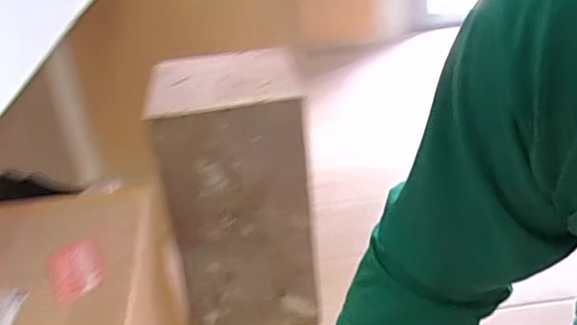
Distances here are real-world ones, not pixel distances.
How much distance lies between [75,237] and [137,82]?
75.8cm

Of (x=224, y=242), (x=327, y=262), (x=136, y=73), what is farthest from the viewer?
(x=136, y=73)

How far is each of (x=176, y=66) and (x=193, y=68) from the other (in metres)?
0.037

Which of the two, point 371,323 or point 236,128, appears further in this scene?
point 236,128

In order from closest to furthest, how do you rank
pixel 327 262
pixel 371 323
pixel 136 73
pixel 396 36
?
pixel 371 323
pixel 327 262
pixel 136 73
pixel 396 36

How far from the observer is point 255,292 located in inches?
37.25

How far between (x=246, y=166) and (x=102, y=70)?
1.837ft

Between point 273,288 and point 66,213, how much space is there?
430 mm

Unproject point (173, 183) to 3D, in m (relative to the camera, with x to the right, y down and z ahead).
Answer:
(-0.178, 0.032, 0.821)

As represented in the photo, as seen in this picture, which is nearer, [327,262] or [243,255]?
[243,255]

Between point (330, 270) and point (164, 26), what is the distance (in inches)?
25.66

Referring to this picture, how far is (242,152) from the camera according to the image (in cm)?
81.4

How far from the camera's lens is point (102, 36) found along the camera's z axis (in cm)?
110.5

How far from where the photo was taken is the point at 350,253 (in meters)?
1.150

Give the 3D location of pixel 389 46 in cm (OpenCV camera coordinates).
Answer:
(42.0, -48.6, 234.5)

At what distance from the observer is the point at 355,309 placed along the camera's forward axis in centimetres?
42.9

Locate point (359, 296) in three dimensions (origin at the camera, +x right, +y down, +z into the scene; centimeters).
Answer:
(5.6, 10.7, 43.2)

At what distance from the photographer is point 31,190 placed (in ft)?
2.939

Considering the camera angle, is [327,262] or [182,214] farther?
[327,262]

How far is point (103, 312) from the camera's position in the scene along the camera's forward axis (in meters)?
0.517

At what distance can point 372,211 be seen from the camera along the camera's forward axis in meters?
1.256

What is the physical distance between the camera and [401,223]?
1.231 feet

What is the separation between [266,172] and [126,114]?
0.633 metres
